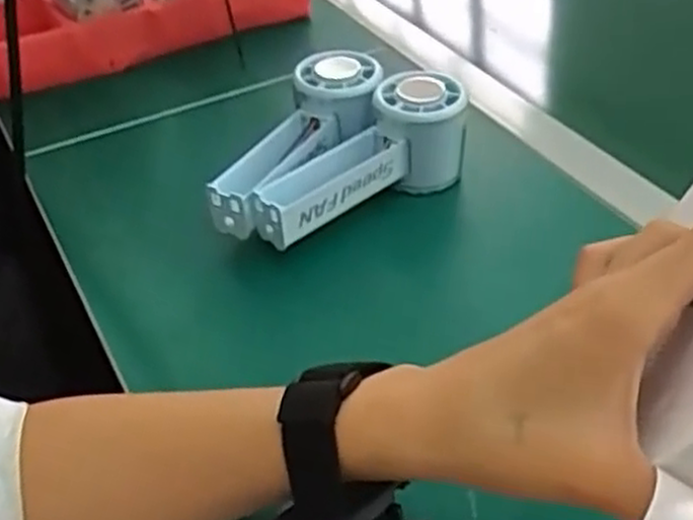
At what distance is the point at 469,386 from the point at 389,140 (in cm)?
25.3

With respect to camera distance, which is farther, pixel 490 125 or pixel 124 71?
pixel 124 71

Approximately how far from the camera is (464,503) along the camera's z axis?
0.32 metres

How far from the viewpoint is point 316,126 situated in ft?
1.64

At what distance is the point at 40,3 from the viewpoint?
25.87 inches

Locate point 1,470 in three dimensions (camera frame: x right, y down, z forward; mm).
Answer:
(-134, 82, 317)

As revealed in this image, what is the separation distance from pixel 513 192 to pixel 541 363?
0.31m

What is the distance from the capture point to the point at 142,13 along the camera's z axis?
62.7 centimetres

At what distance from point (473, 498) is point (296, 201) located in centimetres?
18.7

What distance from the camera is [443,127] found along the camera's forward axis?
47.5 cm

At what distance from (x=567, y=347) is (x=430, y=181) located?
0.27 meters

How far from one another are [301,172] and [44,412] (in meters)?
0.19

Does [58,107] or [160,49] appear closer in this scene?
[58,107]

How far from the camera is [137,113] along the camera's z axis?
23.61 inches

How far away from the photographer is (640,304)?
235 millimetres

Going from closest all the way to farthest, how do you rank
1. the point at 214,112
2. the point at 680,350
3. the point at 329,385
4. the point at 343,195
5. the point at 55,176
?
the point at 680,350, the point at 329,385, the point at 343,195, the point at 55,176, the point at 214,112

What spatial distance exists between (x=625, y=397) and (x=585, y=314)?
1.10 inches

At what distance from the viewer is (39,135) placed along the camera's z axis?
55.4 cm

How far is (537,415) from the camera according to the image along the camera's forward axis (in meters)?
0.23

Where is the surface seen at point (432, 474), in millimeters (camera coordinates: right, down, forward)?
(28, 69, 256)

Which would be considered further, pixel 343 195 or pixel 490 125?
pixel 490 125

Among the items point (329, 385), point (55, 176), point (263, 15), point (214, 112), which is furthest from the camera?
point (263, 15)

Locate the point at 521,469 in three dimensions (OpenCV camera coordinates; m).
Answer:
(0.051, 0.061, 0.232)
